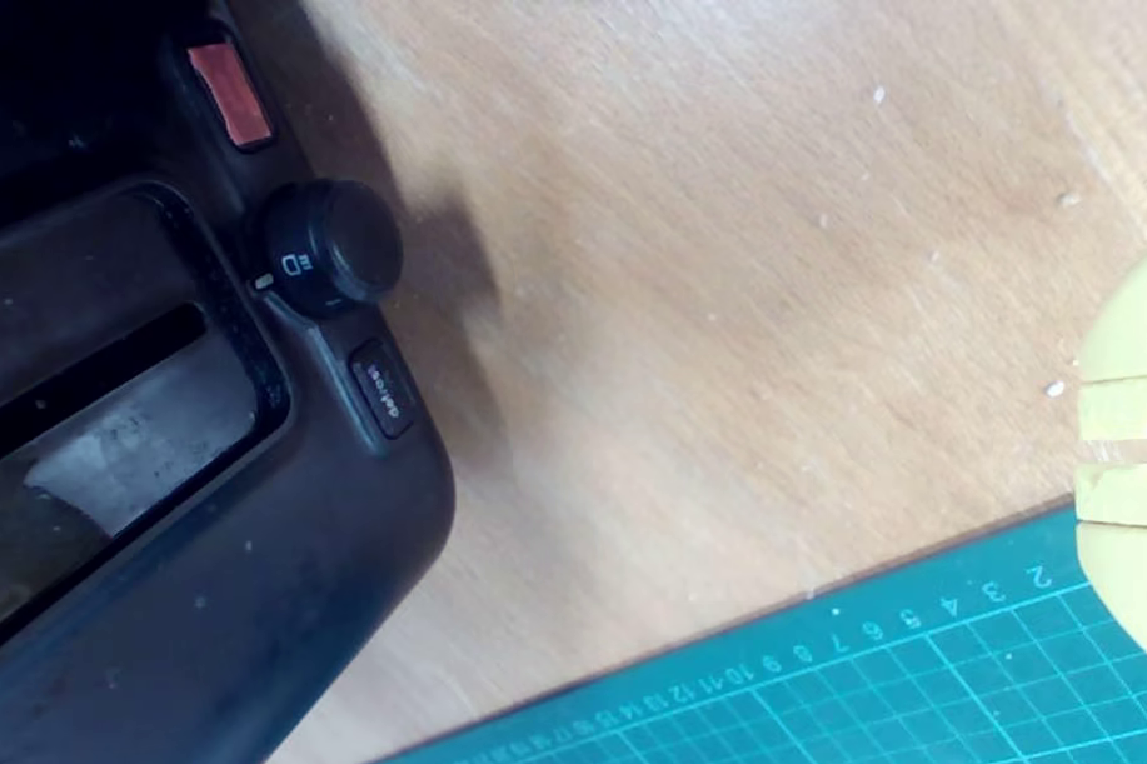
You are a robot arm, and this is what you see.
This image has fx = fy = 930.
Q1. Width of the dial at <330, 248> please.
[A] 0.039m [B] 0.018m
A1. [A]

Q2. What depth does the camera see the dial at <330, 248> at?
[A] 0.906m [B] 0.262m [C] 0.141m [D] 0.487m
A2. [B]

